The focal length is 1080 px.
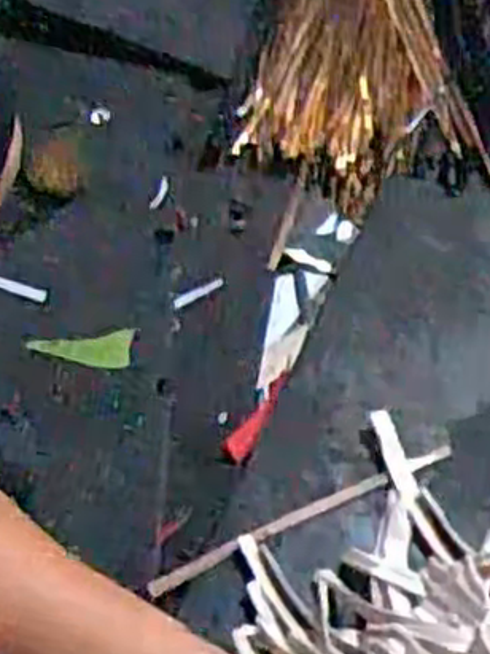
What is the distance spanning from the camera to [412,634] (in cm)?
63.4

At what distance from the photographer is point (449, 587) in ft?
2.20

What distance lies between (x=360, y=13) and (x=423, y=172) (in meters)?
0.23

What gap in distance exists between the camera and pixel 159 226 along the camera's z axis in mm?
874

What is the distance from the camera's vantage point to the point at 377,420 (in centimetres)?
75.4

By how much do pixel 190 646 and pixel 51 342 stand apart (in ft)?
1.28

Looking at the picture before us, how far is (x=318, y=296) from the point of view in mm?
851

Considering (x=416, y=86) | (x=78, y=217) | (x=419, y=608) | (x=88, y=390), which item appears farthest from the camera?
(x=416, y=86)

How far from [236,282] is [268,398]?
10.5cm

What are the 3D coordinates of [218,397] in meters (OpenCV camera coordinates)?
(-0.019, 0.051, 0.797)

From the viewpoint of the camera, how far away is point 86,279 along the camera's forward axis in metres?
0.84

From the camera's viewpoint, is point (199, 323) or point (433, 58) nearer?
point (199, 323)

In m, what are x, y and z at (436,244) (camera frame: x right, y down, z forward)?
(0.155, -0.067, 0.863)

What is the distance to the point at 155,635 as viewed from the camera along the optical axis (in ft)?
1.43

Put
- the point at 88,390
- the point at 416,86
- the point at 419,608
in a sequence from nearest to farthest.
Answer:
the point at 419,608, the point at 88,390, the point at 416,86

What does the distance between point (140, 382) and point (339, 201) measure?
237 mm

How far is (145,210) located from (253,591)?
33.5cm

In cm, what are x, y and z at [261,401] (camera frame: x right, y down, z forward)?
(1.3, 5.5, 79.9)

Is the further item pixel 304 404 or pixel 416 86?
pixel 416 86

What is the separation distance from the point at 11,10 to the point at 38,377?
16.16 inches

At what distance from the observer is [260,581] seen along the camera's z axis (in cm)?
69.4

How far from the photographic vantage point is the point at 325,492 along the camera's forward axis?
2.466ft

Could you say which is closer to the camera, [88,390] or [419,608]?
[419,608]
